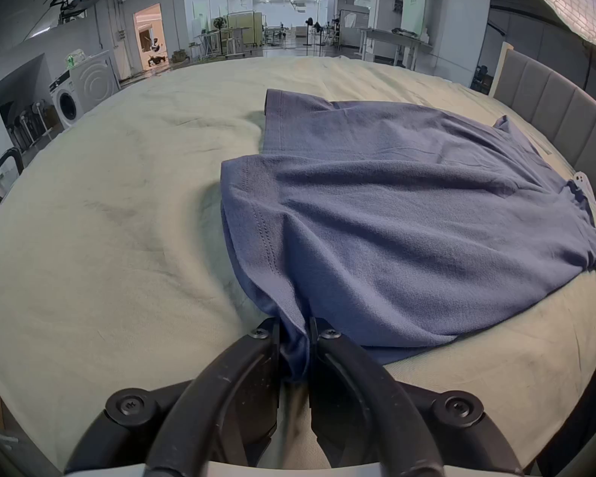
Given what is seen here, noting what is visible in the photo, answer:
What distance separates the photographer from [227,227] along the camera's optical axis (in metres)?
0.127

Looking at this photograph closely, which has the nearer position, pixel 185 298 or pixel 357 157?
pixel 185 298

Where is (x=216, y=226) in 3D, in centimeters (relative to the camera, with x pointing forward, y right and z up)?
(14.2, -5.6, 0.8)

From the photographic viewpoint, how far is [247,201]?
132 millimetres

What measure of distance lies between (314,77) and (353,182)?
0.408 metres

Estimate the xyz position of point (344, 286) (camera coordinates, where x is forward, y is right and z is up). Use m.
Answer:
(0.109, 0.024, -0.025)

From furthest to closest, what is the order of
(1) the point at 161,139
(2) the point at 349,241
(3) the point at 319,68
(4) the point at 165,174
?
(3) the point at 319,68 → (1) the point at 161,139 → (4) the point at 165,174 → (2) the point at 349,241

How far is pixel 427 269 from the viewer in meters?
0.122

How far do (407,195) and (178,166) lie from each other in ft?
0.704

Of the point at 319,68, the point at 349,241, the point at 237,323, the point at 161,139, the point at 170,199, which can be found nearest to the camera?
the point at 237,323

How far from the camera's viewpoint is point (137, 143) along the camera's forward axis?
22.8 centimetres

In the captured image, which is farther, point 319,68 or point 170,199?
point 319,68

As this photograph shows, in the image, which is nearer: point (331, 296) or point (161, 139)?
point (331, 296)

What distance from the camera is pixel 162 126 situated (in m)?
0.251

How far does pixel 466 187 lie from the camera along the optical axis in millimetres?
170

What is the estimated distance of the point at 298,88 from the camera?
0.333 metres

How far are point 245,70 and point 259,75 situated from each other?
120mm

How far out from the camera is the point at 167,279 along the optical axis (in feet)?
0.387

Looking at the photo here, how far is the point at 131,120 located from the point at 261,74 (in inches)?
12.83

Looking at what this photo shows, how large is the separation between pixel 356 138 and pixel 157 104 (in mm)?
417

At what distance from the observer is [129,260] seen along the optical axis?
0.124m

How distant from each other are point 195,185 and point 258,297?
0.390ft

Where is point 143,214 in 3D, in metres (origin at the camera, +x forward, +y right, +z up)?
(0.149, -0.129, 0.018)
